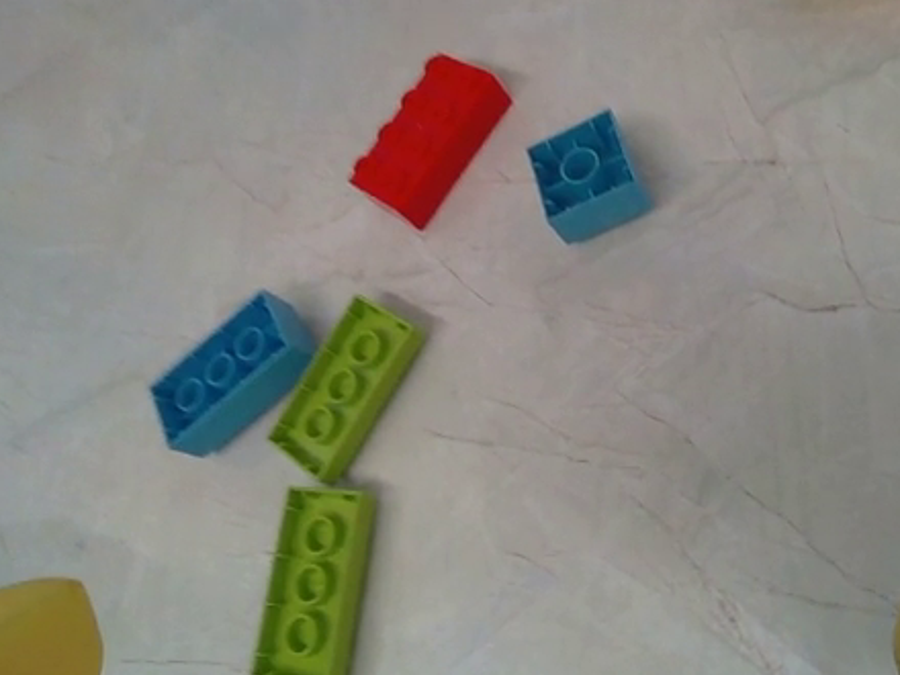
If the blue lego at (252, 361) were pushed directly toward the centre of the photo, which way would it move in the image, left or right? Right
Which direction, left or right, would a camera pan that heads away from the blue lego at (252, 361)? Right
